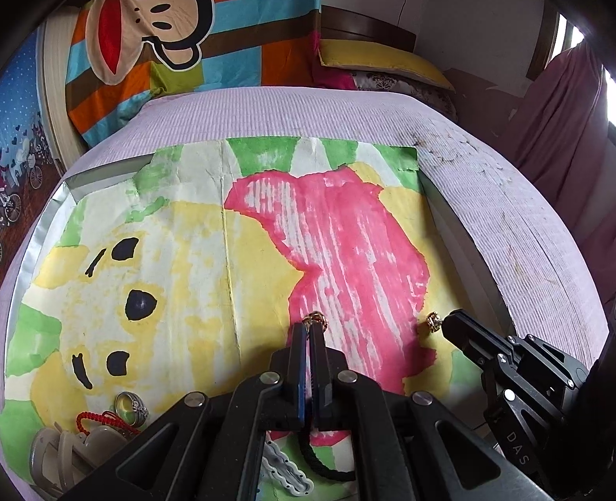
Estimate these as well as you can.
Okay, the painted sheet at x=185, y=278 versus pixel x=326, y=78: which one's closer to the camera? Reply in plain English.
The painted sheet at x=185, y=278, I think.
Depth reading at pixel x=374, y=314? (Unit: m) Roughly is fine. Reply in plain English.
Approximately 0.15m.
Pixel x=234, y=394 is how far from the camera? (Unit: m) Roughly is fine. Reply in plain English.
It's 0.06m away.
camera to the bed at x=310, y=113 distance pls
(Unit: m) Roughly is fine. Reply in plain English.
Approximately 0.28m.
